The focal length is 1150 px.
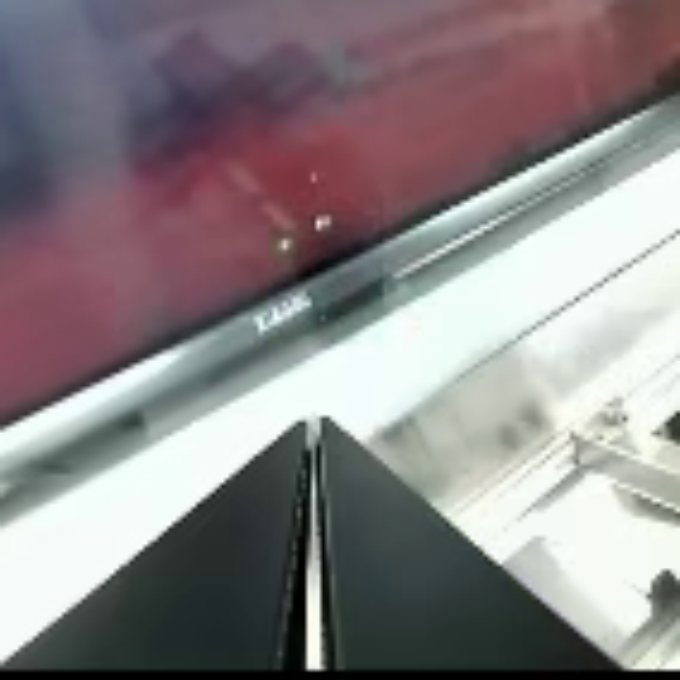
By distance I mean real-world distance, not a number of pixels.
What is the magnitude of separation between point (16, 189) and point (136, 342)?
6.8 cm

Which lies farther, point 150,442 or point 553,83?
point 553,83

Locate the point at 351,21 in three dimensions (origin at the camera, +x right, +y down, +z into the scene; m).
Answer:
(0.005, -0.130, 0.462)

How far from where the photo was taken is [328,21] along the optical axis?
0.45 m

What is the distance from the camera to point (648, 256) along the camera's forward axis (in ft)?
1.96

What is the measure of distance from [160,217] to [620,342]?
0.27 m

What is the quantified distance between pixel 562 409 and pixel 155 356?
0.22 m

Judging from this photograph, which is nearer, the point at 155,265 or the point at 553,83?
the point at 155,265

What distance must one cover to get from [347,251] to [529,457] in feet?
0.44

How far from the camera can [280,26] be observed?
43.7 centimetres

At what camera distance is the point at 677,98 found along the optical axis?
2.069ft

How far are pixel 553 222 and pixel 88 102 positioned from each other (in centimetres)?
24.8

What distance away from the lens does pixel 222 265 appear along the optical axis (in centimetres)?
42.4

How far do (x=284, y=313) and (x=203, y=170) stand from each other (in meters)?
0.07

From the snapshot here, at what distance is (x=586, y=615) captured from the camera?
0.56 m

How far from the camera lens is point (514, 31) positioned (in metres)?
0.53

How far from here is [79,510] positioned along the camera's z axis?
0.38m

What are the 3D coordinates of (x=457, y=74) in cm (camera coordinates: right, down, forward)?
(5.2, -11.8, 50.8)

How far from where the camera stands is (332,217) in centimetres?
46.2

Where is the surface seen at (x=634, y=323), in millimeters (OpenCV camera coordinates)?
(148, -9, 584)

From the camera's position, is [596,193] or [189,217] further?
[596,193]
